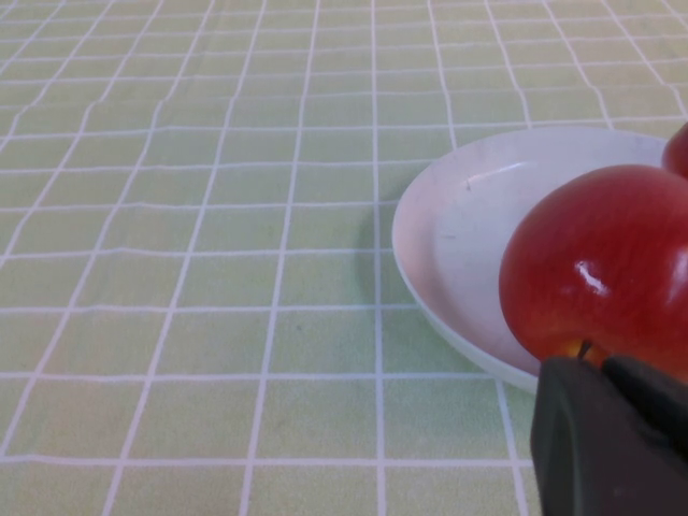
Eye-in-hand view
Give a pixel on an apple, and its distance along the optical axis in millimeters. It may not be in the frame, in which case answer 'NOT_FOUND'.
(597, 270), 216 mm

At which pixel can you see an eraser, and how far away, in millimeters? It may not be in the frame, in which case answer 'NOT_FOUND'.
NOT_FOUND

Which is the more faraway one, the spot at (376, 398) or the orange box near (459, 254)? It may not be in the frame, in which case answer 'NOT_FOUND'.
NOT_FOUND

